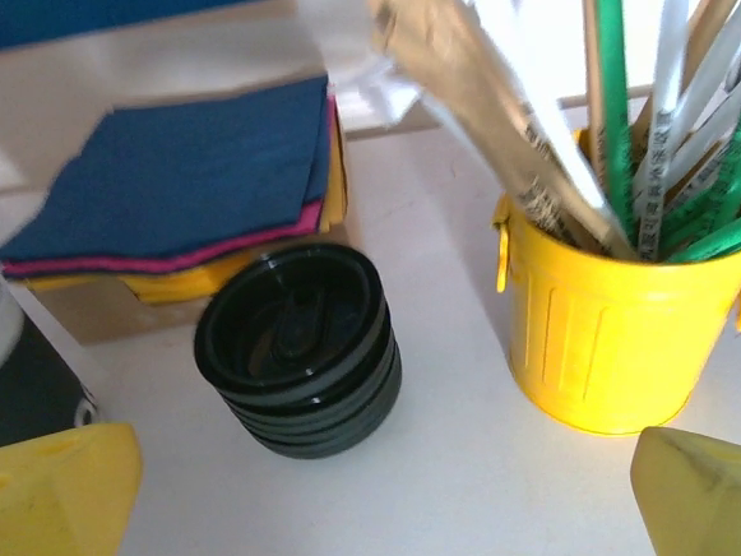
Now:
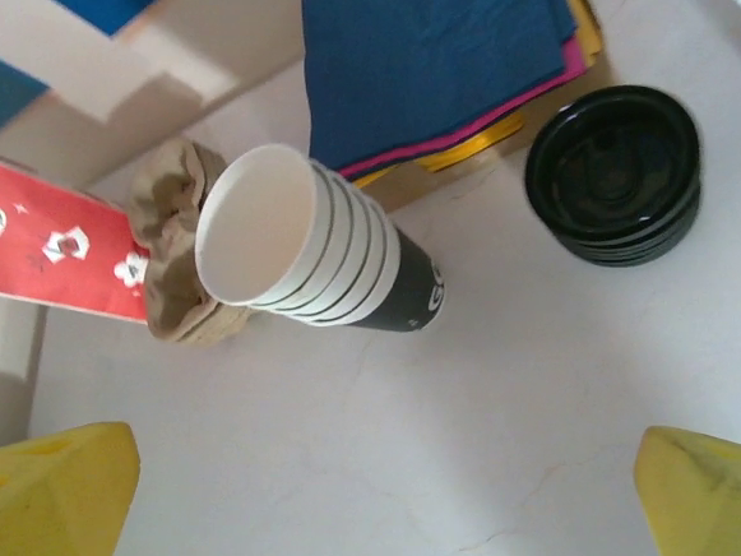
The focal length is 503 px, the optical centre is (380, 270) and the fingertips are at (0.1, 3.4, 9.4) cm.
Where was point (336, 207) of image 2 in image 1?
out of view
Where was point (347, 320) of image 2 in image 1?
out of view
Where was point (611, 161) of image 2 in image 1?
[303, 318]
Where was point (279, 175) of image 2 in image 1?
out of view
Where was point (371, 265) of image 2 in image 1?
out of view
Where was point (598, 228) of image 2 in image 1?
[261, 381]
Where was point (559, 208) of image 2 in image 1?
[235, 362]
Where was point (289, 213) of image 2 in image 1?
out of view
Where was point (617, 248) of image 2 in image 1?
[280, 416]
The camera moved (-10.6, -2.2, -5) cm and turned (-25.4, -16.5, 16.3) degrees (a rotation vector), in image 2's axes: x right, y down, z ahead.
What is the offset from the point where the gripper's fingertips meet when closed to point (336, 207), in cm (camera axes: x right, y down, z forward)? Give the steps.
In image 1: out of view, so can't triangulate
Depth by eye: about 25.7 cm
Right of the camera = (x - centre x) * depth / focal length = (336 - 380) * 25.7 / 503 = -2.2 cm
Down from the camera = (y - centre y) * depth / focal length = (207 - 270) * 25.7 / 503 = -3.2 cm
From the fingertips = (right, down, depth) - fingertips = (-2.2, -3.2, 25.7) - (0.1, 3.4, 9.4) = (-2.3, -6.6, 16.3) cm
Between the fingers? no
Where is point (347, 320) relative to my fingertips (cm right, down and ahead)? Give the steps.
In image 1: out of view, so can't triangulate
Depth by eye: about 30.2 cm
Right of the camera = (x - centre x) * depth / focal length = (347 - 380) * 30.2 / 503 = -2.0 cm
Down from the camera = (y - centre y) * depth / focal length = (320 - 270) * 30.2 / 503 = 3.0 cm
From the fingertips = (right, down, depth) - fingertips = (-2.0, 3.0, 30.2) - (0.1, 3.4, 9.4) = (-2.1, -0.4, 20.8) cm
Between the fingers? no
